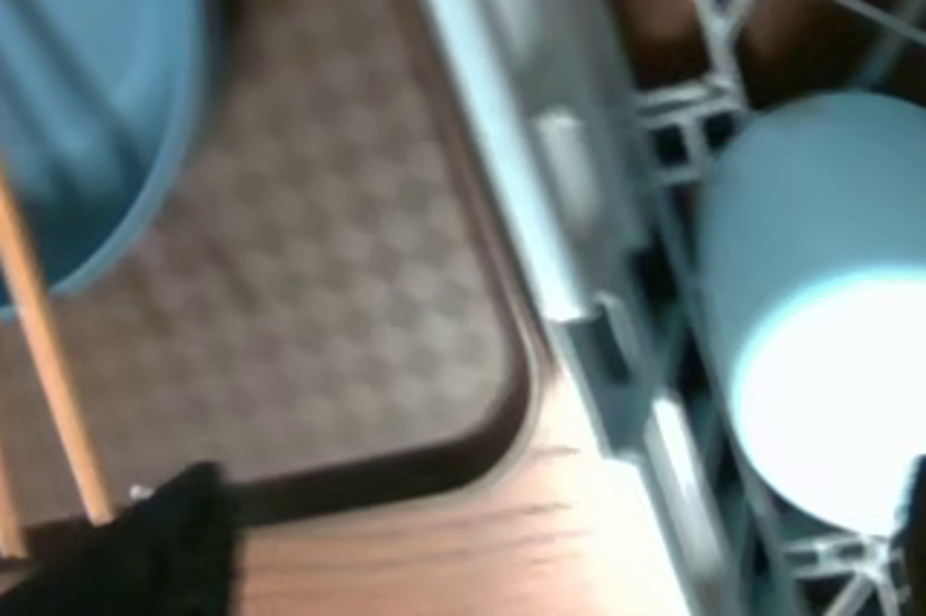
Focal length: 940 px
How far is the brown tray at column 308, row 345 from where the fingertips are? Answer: about 9.0 inches
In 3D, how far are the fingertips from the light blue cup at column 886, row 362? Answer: about 3.6 inches
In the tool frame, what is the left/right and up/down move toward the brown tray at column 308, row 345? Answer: 3.2 inches to the left; 4.0 inches down
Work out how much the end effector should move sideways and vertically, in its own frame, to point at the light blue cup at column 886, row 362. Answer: 2.3 inches to the right; 0.9 inches down
